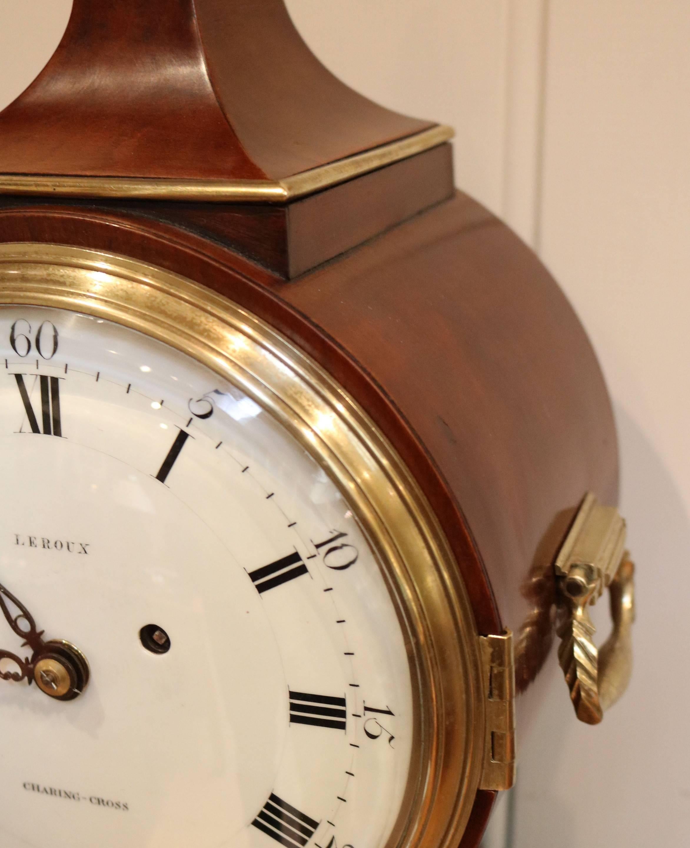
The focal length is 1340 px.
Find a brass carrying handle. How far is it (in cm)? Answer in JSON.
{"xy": [581, 591], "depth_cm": 40.2}
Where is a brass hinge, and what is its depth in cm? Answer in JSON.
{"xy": [499, 711], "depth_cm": 36.0}
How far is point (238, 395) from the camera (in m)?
0.36
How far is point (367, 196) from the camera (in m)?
0.41
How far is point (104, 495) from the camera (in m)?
0.38
